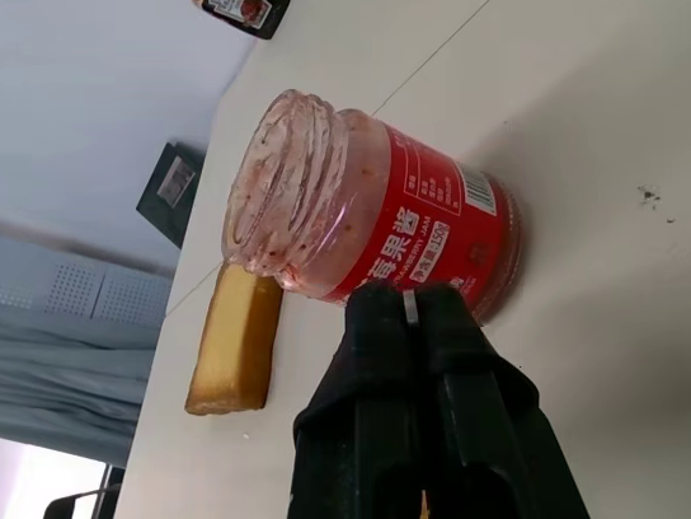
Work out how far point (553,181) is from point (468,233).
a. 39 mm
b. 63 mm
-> a
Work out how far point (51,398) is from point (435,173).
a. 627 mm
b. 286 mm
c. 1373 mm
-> c
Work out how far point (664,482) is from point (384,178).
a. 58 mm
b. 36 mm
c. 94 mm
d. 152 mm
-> c
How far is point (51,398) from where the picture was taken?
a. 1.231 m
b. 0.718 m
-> a
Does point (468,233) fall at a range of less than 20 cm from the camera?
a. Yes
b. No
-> a
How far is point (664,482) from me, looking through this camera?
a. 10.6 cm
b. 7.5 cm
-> a
